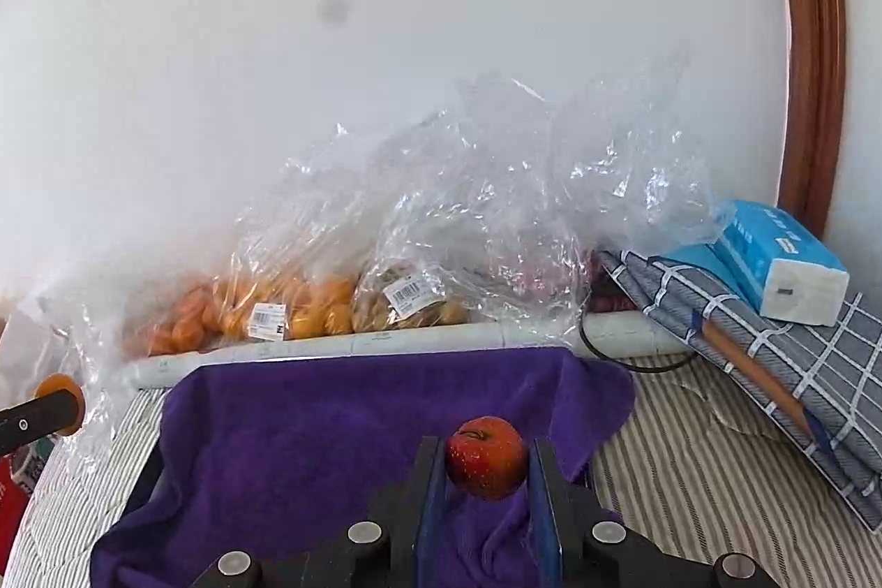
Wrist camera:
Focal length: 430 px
Prompt: how wide the small red fruit seen at (487, 457) is?
Response: 2.2 cm

Prompt: hey which is further back, the small red fruit seen at (487, 457) or the towel seen at (278, 453)
Response: the towel

Prompt: Tell me the distance between the small red fruit seen at (487, 457) and the striped cloth seen at (700, 472).
Response: 21.0 cm

